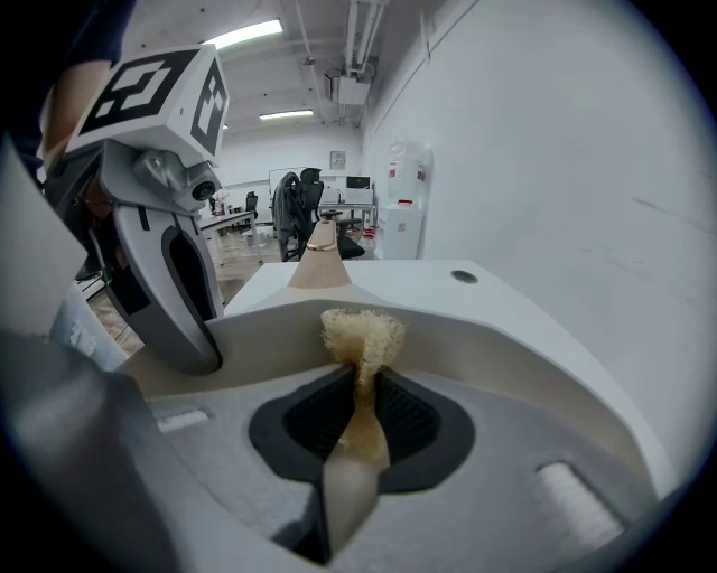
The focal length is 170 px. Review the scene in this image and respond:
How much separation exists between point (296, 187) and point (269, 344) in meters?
1.40

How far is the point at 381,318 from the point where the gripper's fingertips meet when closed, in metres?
0.03

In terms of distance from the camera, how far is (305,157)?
371.1cm

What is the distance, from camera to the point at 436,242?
3.376 feet

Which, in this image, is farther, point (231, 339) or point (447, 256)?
point (447, 256)

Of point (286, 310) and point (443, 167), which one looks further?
point (443, 167)

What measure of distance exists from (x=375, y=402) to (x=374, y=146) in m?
3.39

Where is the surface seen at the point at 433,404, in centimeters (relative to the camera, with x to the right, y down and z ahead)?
(3.0, 5.2, 5.7)

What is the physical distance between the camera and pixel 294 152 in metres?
3.62

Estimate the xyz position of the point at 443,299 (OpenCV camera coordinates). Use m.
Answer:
(0.152, 0.037, 0.291)

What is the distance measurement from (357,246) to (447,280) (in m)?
1.19

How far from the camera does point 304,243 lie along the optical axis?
153.3cm

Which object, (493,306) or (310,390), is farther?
(493,306)

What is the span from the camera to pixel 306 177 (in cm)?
171.6

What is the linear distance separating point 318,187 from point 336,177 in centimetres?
265.0

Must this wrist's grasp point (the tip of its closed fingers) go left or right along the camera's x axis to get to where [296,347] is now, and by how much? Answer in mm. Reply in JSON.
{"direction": "left", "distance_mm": 42}

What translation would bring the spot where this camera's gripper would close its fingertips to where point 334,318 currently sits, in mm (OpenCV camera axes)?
(-11, -26, 7)

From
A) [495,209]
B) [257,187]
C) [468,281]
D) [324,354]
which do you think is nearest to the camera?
[324,354]

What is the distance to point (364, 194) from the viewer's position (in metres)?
2.46

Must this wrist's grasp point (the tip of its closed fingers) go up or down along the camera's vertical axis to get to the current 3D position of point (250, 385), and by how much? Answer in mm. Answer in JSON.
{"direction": "down", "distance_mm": 33}

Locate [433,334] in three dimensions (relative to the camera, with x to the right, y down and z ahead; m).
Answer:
(0.048, 0.036, 0.103)

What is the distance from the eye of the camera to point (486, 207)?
0.60 metres

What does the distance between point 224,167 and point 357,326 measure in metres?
5.81

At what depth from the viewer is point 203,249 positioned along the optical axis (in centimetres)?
10.5

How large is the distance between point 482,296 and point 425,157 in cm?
116.1

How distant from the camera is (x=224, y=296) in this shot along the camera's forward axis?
5.163 ft

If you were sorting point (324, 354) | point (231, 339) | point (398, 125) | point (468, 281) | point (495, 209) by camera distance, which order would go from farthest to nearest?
point (398, 125), point (495, 209), point (468, 281), point (324, 354), point (231, 339)
